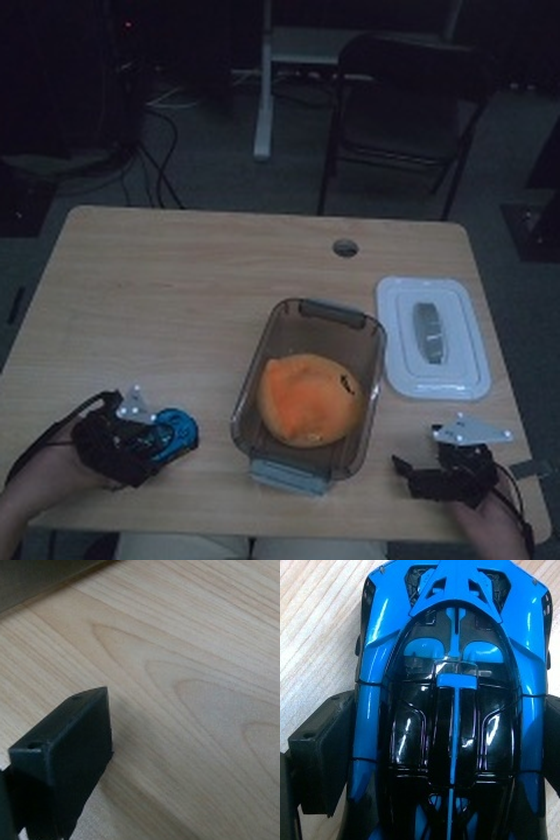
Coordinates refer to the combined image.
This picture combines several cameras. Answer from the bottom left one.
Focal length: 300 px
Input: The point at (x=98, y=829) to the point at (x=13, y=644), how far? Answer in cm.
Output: 8.3
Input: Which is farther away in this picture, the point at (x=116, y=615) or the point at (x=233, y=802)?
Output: point at (x=116, y=615)
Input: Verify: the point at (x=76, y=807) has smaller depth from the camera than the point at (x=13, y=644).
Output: yes
